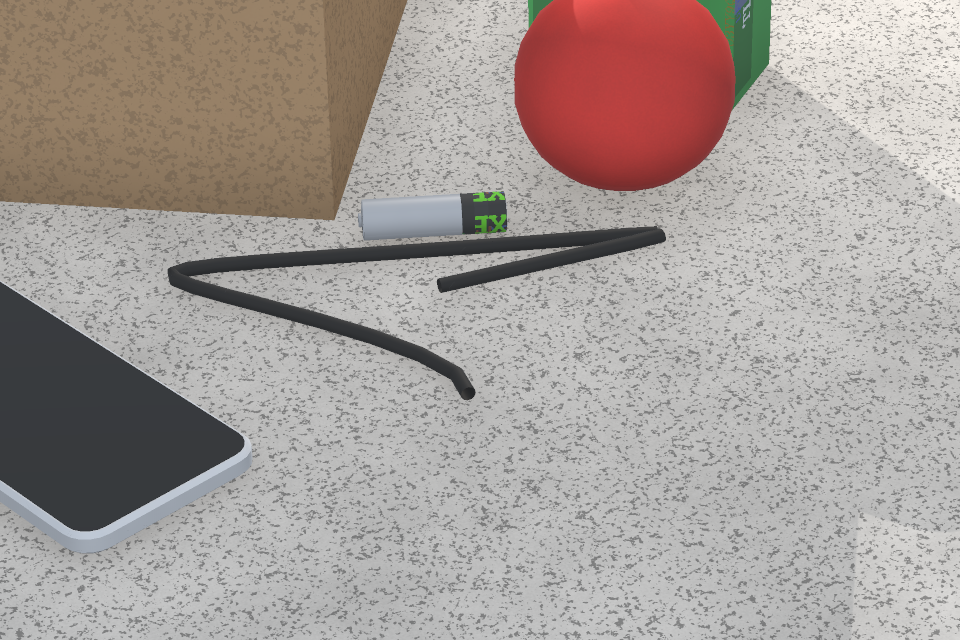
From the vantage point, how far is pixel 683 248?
107.4cm

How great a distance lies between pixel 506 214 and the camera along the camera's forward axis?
3.530 ft

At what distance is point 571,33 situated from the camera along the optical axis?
1068 mm

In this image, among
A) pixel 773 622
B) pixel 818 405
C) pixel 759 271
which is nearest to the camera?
pixel 773 622

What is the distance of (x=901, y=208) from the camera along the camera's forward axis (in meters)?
1.093

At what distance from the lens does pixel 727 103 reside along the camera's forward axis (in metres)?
1.083

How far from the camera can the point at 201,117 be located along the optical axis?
1.078 metres

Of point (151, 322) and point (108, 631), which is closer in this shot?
point (108, 631)

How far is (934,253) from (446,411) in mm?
189

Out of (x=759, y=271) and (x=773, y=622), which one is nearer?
(x=773, y=622)

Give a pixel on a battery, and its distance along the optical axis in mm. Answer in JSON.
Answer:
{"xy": [433, 215], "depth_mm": 1074}

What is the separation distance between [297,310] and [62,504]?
128mm

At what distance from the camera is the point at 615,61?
1.060 m

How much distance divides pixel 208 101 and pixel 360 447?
15.9 cm

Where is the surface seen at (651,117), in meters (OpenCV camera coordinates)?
(0.059, -0.069, 1.063)

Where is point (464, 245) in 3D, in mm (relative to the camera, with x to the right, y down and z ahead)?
(-5, -26, 1070)

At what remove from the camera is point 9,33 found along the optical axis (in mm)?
1069
